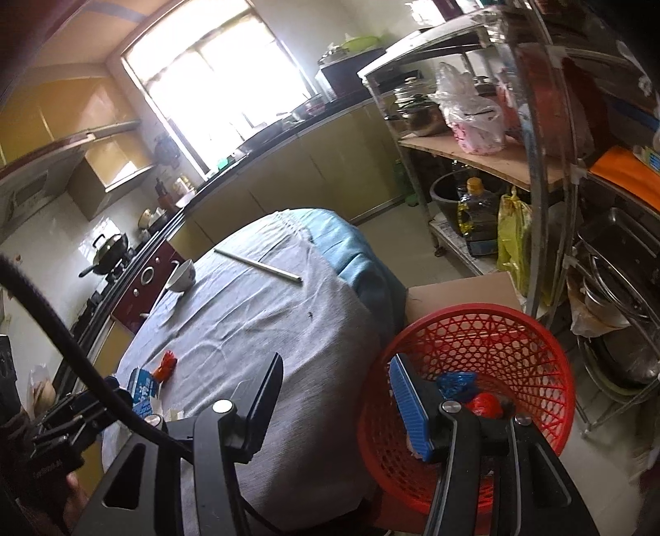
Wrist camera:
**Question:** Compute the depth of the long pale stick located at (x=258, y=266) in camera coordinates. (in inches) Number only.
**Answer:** 20.1

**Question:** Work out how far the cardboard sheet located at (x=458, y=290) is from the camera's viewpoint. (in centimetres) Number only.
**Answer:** 43.9

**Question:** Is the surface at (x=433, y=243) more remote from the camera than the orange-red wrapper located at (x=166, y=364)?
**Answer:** yep

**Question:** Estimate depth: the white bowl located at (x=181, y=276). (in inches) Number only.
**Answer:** 24.5

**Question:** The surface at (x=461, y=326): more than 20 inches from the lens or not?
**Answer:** nope

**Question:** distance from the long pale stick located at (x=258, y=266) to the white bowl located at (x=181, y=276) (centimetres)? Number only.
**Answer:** 29.7

